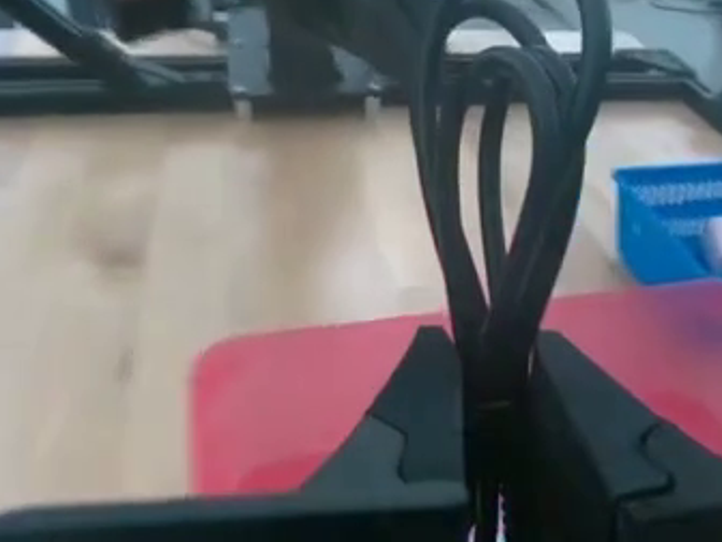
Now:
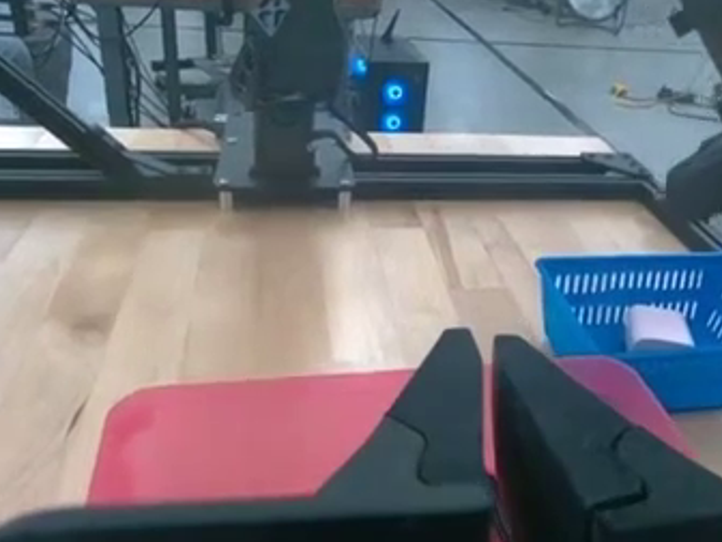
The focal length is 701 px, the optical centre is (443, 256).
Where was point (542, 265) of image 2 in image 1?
[620, 176]
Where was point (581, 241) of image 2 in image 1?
[631, 147]
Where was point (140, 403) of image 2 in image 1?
[222, 355]
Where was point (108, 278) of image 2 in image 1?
[128, 203]
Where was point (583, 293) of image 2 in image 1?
[662, 206]
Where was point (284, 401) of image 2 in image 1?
[381, 344]
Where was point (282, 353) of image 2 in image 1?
[340, 282]
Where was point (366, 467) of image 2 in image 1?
on the gripper
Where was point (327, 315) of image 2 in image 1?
[380, 236]
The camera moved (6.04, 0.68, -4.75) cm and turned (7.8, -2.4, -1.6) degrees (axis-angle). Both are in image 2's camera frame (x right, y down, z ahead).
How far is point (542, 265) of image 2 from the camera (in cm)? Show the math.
In image 1: (620, 176)
Lens distortion: small
With the camera's turn undone = (620, 176) rotated by (-7.8, 2.4, 1.6) degrees = (651, 277)
Disparity in x = 651 - 542 = 109 px
Pixels from centre = 651 - 443 = 208 px
Depth = (focal length * move right - pixels from centre * move ahead) / disparity = (701 * 6.04 - 208 * (-4.75)) / 109 = (4234.04 - (-988)) / 109 = 5222.04 / 109 = 47.9 cm
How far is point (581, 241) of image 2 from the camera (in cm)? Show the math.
In image 1: (631, 147)
Lens distortion: small
With the camera's turn undone = (631, 147) rotated by (-7.8, 2.4, 1.6) degrees = (662, 248)
Disparity in x = 662 - 581 = 81 px
Pixels from centre = 662 - 443 = 219 px
Depth = (focal length * move right - pixels from centre * move ahead) / disparity = (701 * 6.04 - 219 * (-4.75)) / 81 = (4234.04 - (-1040.25)) / 81 = 5274.29 / 81 = 65.1 cm
